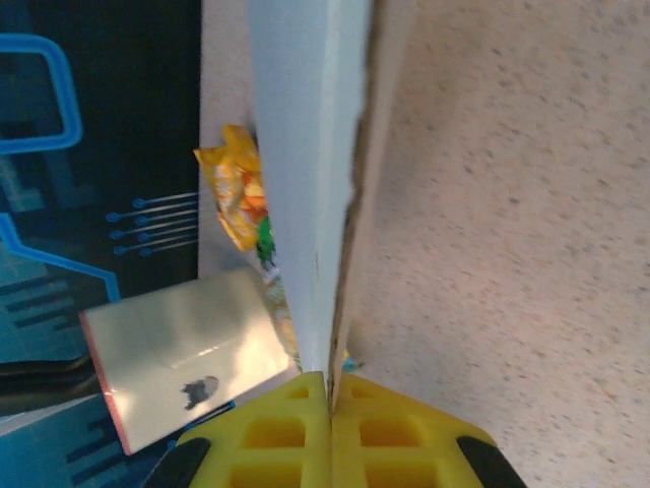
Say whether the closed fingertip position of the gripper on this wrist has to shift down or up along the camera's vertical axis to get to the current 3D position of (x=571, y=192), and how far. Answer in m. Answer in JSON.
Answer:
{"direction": "up", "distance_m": 0.060}

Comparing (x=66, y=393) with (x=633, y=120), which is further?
(x=66, y=393)

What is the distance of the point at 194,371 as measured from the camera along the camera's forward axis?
16.26 inches

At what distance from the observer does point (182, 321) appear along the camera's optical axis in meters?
0.430

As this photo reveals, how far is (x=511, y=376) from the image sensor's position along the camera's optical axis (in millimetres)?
238

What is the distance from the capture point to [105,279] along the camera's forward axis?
0.674 m

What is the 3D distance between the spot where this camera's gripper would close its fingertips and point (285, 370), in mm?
454

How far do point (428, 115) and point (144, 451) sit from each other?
2.697ft

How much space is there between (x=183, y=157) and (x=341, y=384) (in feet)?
1.898

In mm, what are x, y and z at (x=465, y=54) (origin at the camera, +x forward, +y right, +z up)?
(207, 73, 102)

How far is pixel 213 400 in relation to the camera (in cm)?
45.3

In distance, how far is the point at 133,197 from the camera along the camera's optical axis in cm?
59.5

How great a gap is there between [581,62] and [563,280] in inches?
3.94

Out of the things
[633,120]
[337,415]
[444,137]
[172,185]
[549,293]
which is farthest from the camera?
[172,185]

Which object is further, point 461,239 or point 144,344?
point 144,344

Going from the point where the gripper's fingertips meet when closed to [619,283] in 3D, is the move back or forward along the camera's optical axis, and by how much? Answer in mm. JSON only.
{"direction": "forward", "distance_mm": 84}

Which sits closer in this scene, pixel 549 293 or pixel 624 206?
pixel 624 206

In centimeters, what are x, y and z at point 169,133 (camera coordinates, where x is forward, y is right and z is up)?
(55.4, -22.0, 16.0)

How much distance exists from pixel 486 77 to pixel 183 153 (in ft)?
1.602

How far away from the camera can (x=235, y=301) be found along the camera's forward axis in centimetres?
46.7

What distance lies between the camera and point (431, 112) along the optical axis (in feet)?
0.770

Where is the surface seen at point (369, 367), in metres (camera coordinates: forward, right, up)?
(0.363, 0.039, -0.109)

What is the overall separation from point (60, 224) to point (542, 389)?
24.13 inches

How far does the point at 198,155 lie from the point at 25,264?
339mm

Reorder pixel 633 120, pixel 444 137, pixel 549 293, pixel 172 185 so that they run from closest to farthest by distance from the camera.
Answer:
pixel 633 120
pixel 549 293
pixel 444 137
pixel 172 185

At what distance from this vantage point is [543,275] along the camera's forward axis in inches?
8.09

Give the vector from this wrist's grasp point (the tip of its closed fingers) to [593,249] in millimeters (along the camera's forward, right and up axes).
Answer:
(89, 122, 34)
